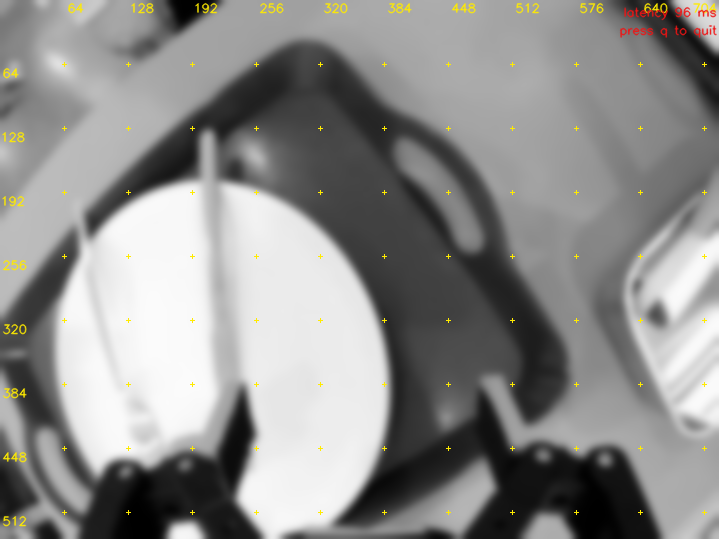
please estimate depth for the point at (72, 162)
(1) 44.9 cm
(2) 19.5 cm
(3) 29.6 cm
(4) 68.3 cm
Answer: 3
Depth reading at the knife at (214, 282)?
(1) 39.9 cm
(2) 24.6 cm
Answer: 2
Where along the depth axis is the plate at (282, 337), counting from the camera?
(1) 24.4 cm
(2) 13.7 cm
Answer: 1
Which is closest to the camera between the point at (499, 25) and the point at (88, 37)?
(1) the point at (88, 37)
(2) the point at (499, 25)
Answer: 2
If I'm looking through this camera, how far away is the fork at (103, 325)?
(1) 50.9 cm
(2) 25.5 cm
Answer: 2
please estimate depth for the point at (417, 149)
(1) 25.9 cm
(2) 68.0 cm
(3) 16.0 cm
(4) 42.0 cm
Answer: 1
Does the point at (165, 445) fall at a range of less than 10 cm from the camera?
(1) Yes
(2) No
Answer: 2
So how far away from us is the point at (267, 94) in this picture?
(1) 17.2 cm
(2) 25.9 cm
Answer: 2
